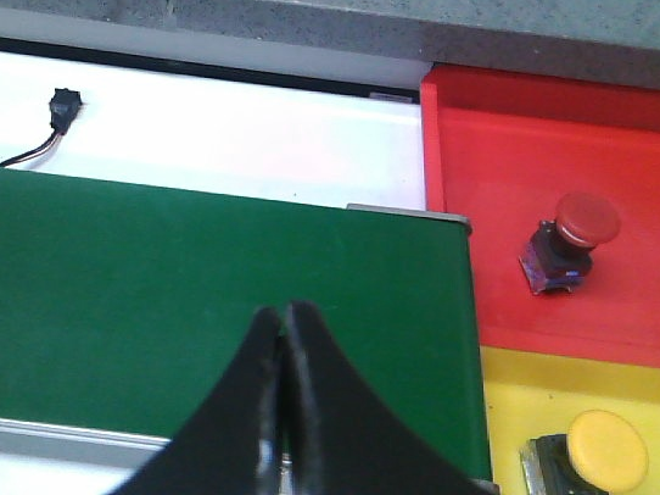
- Where's the yellow button located at (608, 452) relative to the claw, left or right?
= right
- The red tray located at (514, 142), relative to the gripper: left side or right side?
= right
- Is the red button located at (587, 220) beyond where the jaws end up after a 11 centimetres advance along their pointing direction?
= Yes
- Across and up/down, how far is the yellow tray located at (535, 391) from where the TCP is pointing in cm?
= right: 15.7; down: 18.4
